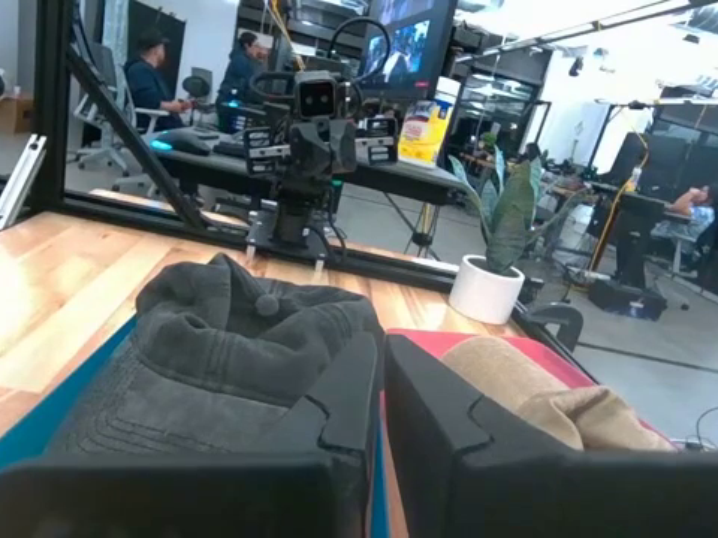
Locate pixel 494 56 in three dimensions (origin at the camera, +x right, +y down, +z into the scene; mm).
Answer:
(1319, -2084, 4802)

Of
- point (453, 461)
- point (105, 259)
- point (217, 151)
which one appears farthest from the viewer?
point (217, 151)

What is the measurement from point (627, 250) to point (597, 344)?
3.693 feet

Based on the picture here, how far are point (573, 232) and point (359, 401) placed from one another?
4490 millimetres

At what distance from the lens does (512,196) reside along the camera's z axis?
2.131ft

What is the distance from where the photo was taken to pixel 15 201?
23.94 inches

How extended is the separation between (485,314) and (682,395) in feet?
9.143

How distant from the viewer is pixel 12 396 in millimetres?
327

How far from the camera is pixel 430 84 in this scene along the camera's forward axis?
1.018 m

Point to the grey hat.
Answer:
[220,365]

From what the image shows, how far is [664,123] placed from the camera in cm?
464.6

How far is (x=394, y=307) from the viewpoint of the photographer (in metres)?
0.683

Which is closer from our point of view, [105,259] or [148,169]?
[105,259]

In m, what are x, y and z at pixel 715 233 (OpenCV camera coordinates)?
(3.221, -0.317, 4.503)

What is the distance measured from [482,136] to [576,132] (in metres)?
0.962

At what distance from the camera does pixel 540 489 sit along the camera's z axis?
4.2 centimetres

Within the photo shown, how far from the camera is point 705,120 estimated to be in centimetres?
455.4

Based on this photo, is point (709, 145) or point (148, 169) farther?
point (709, 145)
